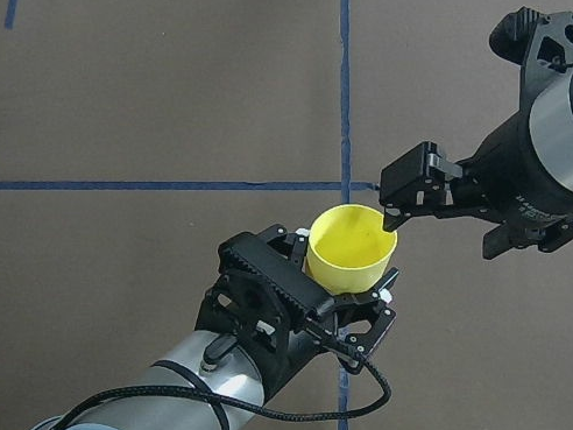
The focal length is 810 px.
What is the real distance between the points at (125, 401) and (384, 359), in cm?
35.2
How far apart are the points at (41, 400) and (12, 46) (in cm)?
43.2
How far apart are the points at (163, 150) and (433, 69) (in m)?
0.326
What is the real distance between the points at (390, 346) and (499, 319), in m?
0.116
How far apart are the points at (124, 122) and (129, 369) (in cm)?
29.1
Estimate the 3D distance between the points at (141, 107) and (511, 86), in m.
0.427
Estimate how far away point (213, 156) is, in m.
0.905
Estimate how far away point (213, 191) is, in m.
0.894
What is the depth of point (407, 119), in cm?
92.8
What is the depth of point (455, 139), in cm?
92.2
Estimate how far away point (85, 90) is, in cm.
93.6
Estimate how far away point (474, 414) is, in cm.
80.9
